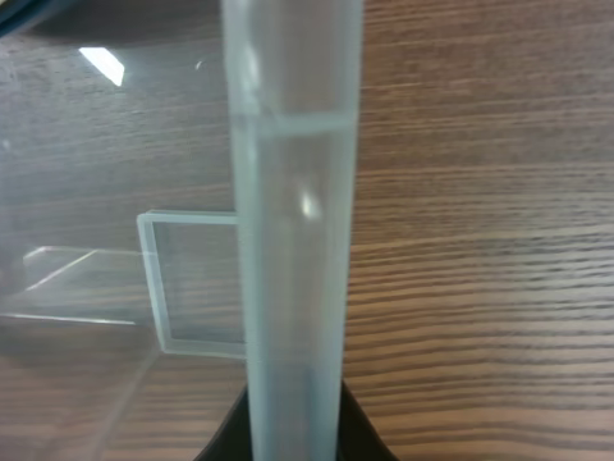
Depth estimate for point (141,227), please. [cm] 18.9 cm
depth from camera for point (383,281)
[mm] 191 mm
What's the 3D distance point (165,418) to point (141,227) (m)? 0.124 m
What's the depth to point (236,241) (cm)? 19.0 cm
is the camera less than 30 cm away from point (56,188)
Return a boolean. True
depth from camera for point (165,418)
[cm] 24.2 cm
